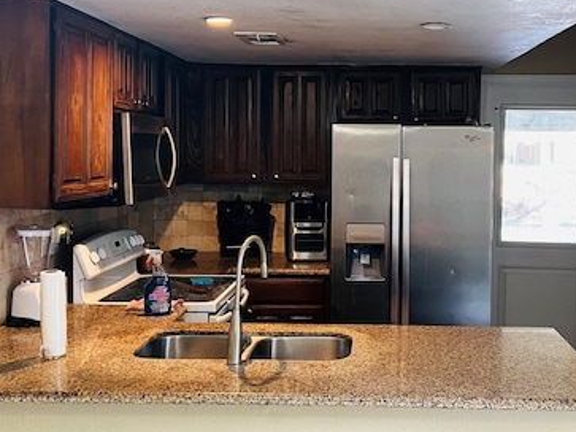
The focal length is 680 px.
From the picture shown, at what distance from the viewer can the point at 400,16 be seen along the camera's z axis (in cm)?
240

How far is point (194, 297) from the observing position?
315 centimetres

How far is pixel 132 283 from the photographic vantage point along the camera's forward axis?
11.5 feet

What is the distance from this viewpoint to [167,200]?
14.8 ft

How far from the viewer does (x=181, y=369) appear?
206cm

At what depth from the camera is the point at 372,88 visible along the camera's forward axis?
13.1 ft

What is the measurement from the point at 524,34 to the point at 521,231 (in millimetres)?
1913

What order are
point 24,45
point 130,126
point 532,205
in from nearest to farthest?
point 24,45
point 130,126
point 532,205

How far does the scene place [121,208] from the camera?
400 centimetres

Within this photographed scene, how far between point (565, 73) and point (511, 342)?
2532 millimetres

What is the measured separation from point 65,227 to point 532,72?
2973 millimetres

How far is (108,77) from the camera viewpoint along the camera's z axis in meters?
2.82

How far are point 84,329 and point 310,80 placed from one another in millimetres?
2126

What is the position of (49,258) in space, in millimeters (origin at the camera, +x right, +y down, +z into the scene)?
(-949, 166, 2834)

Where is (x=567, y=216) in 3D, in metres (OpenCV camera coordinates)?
(1.83, 0.01, 4.28)

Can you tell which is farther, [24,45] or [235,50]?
[235,50]

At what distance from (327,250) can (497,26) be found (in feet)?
6.30

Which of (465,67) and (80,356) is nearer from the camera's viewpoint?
(80,356)

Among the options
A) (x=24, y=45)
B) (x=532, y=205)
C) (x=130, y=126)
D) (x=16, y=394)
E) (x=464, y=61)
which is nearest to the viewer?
(x=16, y=394)

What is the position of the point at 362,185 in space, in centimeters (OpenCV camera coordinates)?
(39, -16, 351)

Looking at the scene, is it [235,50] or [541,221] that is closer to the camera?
[235,50]

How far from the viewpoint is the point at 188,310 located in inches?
118

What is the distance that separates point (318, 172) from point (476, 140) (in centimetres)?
107
